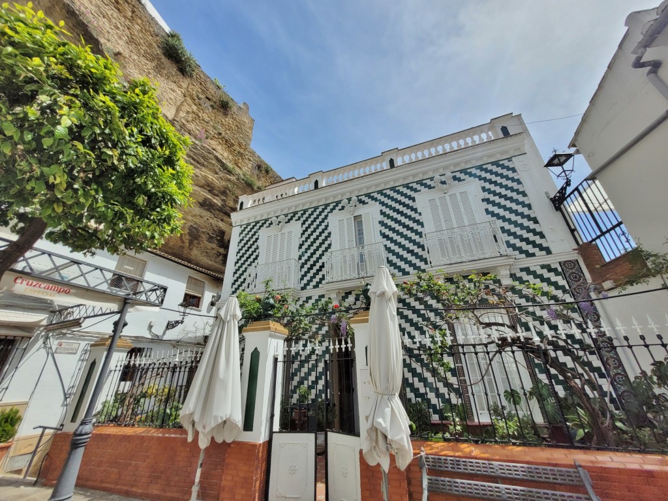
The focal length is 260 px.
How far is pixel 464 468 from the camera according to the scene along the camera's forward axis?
9.75ft

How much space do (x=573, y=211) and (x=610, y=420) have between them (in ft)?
18.4

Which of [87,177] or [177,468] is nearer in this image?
[87,177]

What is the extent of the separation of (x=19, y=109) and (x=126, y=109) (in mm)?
1138

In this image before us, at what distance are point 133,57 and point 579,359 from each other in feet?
69.6

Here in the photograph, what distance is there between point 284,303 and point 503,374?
20.8 feet

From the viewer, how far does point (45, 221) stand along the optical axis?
344 cm

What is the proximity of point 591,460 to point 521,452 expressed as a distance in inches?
24.2

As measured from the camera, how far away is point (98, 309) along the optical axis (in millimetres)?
9086

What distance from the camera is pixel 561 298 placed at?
6.48 meters

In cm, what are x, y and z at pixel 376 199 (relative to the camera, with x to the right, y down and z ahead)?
(159, -194, 994)

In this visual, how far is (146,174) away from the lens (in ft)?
12.7

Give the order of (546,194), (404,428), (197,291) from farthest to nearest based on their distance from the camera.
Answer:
(197,291), (546,194), (404,428)

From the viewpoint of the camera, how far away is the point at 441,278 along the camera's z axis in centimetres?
759

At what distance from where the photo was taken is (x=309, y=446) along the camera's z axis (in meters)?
3.97

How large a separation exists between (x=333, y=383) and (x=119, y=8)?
21327mm

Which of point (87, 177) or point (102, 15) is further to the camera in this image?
point (102, 15)

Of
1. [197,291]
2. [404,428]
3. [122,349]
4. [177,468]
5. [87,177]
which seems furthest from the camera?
[197,291]

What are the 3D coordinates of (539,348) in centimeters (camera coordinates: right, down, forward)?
(299, 142, 381)

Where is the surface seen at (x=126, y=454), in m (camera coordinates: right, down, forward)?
(-3.67, 3.61, 4.65)

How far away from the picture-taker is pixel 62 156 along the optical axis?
2945 millimetres

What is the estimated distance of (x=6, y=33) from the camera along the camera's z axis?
9.34 ft

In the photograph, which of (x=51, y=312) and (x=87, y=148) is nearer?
(x=87, y=148)
